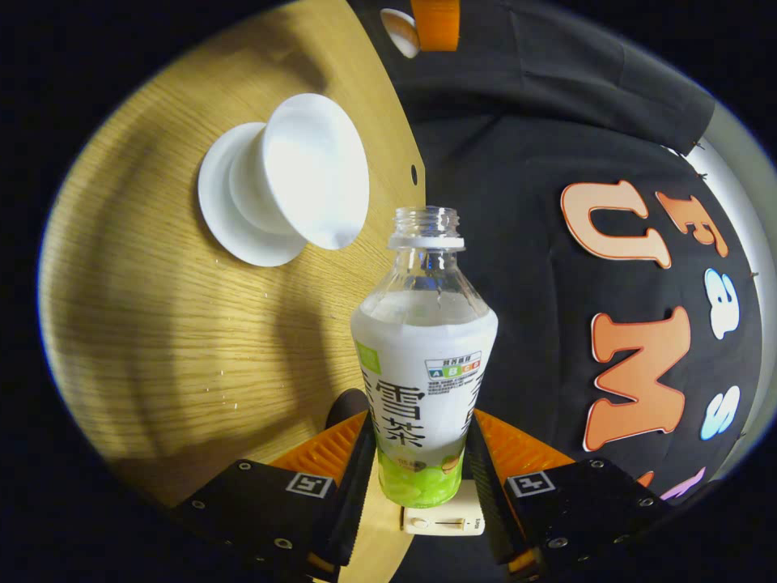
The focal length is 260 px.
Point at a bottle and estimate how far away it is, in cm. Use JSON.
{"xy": [425, 322], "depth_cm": 8.2}
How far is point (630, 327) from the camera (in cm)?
42.9
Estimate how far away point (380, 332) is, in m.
0.08
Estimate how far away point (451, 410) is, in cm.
9.3
